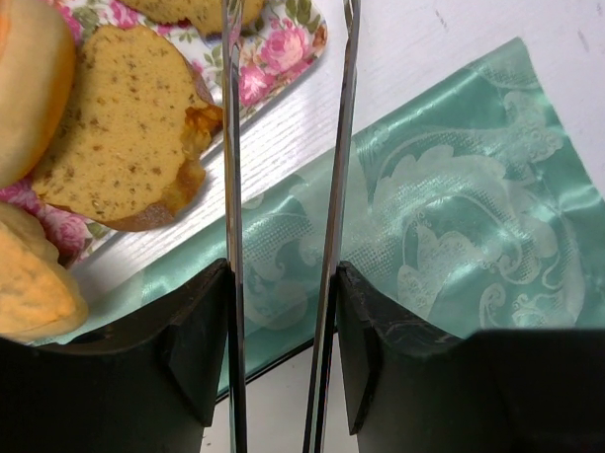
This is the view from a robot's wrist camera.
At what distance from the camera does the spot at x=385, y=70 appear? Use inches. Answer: The camera is 10.0 in from the spot at x=385, y=70.
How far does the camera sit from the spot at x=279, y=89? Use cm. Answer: Around 23.2 cm.
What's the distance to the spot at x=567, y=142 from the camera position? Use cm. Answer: The spot at x=567, y=142 sits about 26.5 cm away.
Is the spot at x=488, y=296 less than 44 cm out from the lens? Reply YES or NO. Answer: YES
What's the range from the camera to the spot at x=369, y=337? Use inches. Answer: The depth is 3.1 in.
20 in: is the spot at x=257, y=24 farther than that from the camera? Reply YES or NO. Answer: NO
